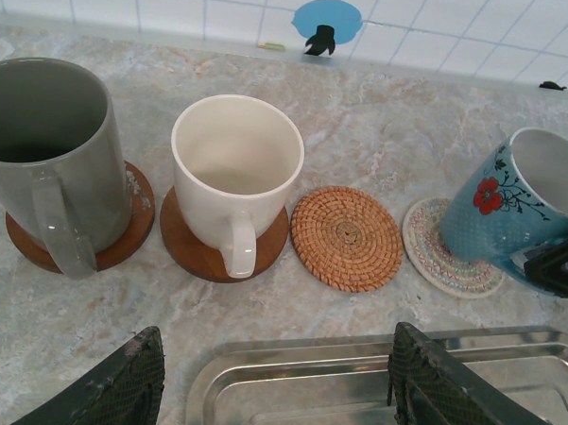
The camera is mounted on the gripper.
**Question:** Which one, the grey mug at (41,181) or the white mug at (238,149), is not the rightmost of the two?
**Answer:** the grey mug

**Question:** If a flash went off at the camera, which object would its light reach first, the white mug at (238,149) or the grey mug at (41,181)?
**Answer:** the grey mug

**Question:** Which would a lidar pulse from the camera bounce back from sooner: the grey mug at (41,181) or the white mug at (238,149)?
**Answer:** the grey mug

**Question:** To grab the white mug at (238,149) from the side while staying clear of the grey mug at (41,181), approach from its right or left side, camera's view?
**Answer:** right

